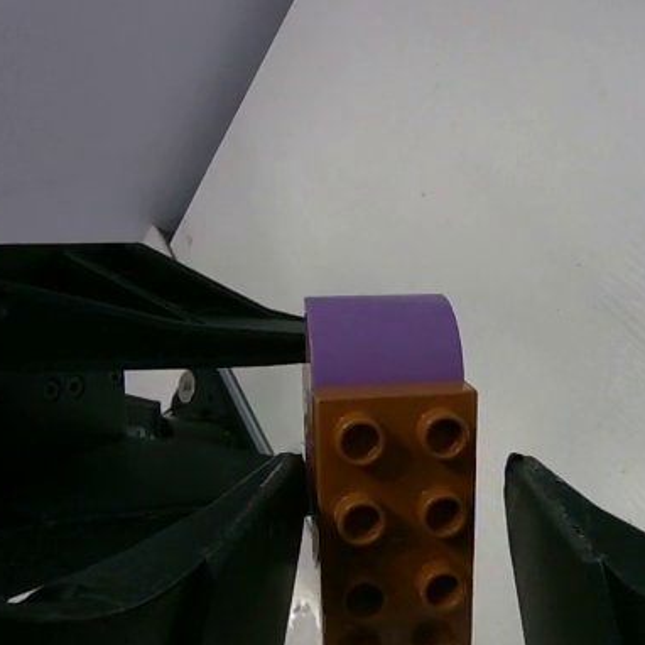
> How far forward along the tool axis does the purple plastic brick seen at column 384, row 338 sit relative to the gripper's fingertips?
1.3 cm
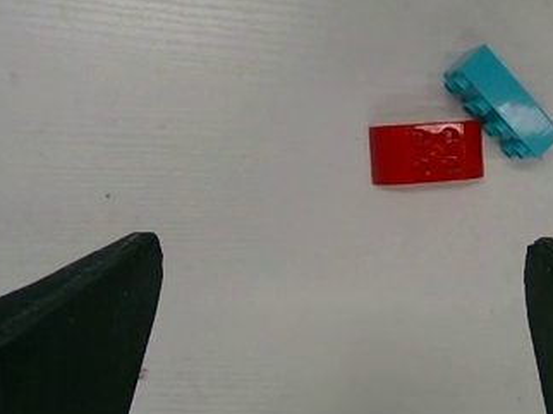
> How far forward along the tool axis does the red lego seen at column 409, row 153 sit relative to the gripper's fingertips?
14.9 cm
